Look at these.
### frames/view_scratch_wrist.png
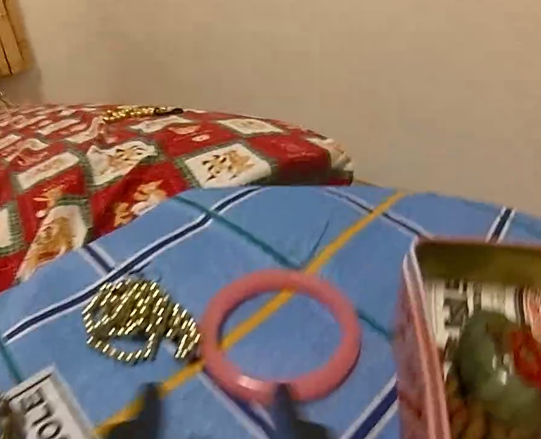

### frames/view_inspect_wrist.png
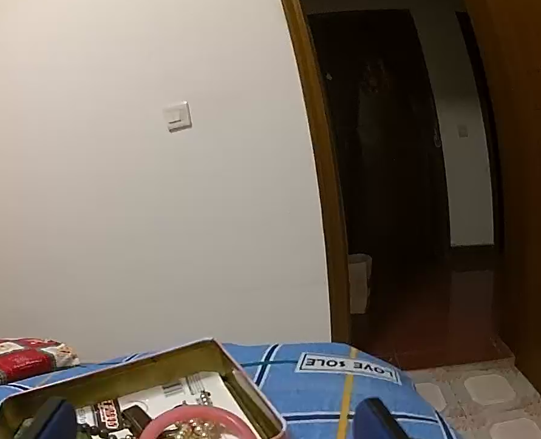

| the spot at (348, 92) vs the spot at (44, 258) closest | spot at (44, 258) |
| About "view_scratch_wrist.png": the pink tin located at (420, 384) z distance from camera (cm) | 11.6 |
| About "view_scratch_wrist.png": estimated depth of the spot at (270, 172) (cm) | 37.1 |
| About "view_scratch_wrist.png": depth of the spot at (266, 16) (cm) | 127.4 |
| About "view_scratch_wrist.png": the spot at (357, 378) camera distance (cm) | 15.5 |
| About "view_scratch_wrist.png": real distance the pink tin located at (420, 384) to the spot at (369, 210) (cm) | 15.1 |
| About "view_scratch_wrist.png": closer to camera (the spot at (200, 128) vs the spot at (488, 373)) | spot at (488, 373) |
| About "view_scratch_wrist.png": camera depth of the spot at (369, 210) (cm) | 25.3 |
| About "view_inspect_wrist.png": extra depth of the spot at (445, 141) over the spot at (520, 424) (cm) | 176.2 |
